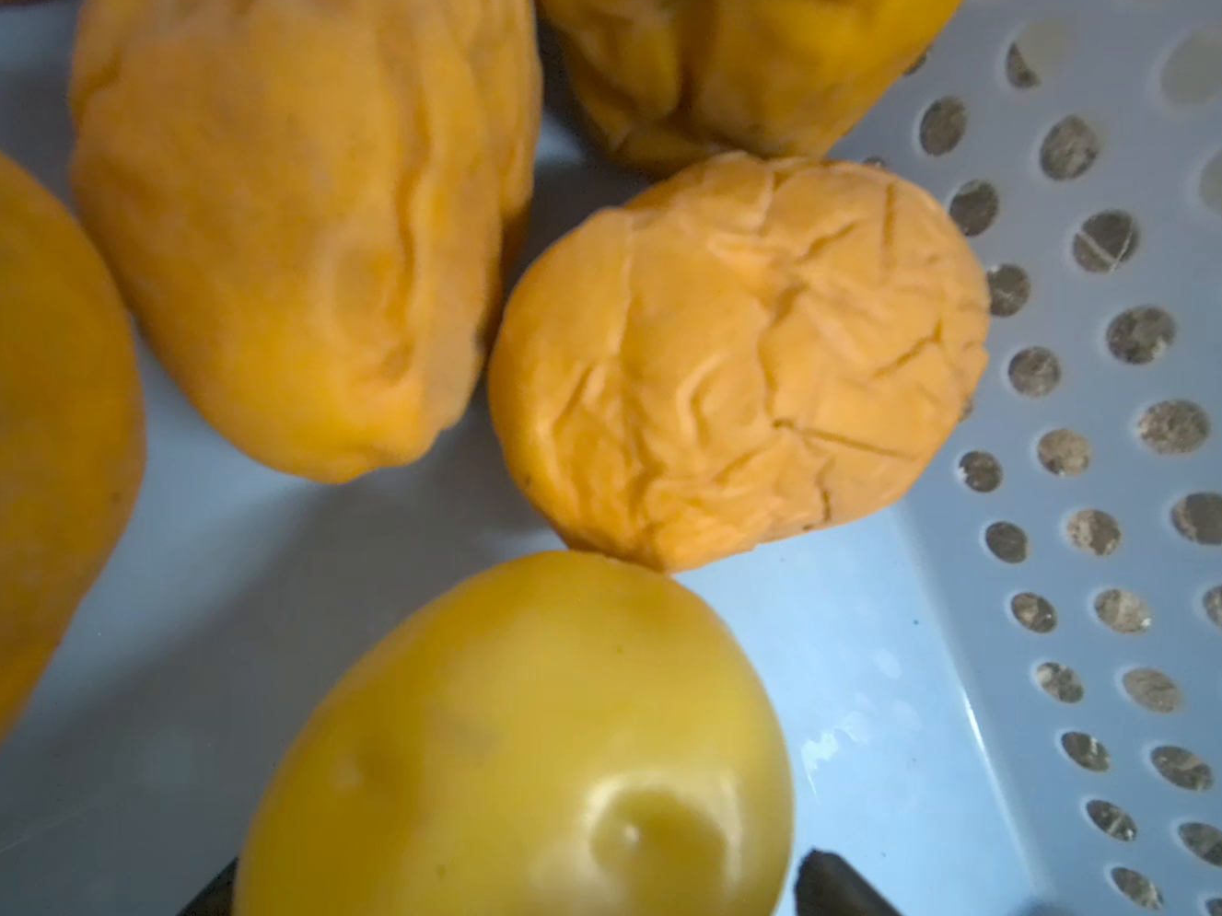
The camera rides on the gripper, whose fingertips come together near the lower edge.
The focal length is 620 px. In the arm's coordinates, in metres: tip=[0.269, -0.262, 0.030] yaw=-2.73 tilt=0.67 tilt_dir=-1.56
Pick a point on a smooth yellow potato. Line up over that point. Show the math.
Smooth yellow potato: pixel (502, 752)
Going straight down, the gripper lands at: (536, 888)
Error right in the image ≈ -0.014 m
Error up in the image ≈ 0.025 m
Image right, in the arm's axes = (cos(yaw), sin(yaw)) = (cos(-2.73), sin(-2.73)) = (-0.916, -0.400)
Image up, in the arm's axes = (-sin(yaw), cos(yaw)) = (0.400, -0.916)
Move = error right × image right + error up × image up = -0.014 × (-0.916, -0.400) + 0.025 × (0.400, -0.916) = (0.023, -0.017) m
Target = tip + move = (0.269, -0.262) + (0.023, -0.017) = (0.292, -0.279) m
Length of the move = √(0.023² + (-0.017)²) = 0.029 m
Lined up to begin with (within 0.02 m)? 0.029 ≥ 0.02, so no
